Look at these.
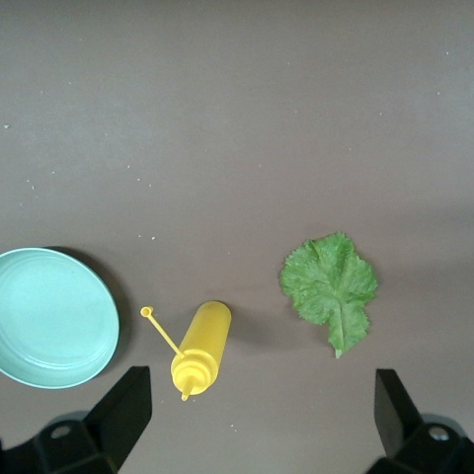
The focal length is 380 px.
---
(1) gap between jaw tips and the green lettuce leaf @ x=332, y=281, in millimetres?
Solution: Distance from the fingertips to the green lettuce leaf @ x=332, y=281: 340 millimeters.
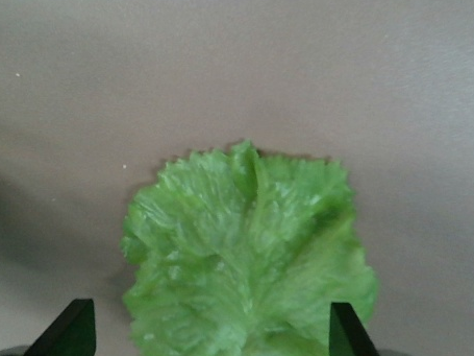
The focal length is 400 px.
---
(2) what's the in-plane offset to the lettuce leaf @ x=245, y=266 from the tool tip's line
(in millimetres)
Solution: Centering the claw on the lettuce leaf @ x=245, y=266 means moving it 13 millimeters right and 9 millimeters up.
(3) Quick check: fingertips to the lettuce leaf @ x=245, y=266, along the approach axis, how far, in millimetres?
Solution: Moving straight along its axis, the tool tip reaches the level of the lettuce leaf @ x=245, y=266 after 25 millimeters.
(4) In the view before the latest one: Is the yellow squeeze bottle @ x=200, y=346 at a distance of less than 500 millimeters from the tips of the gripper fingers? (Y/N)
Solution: Y
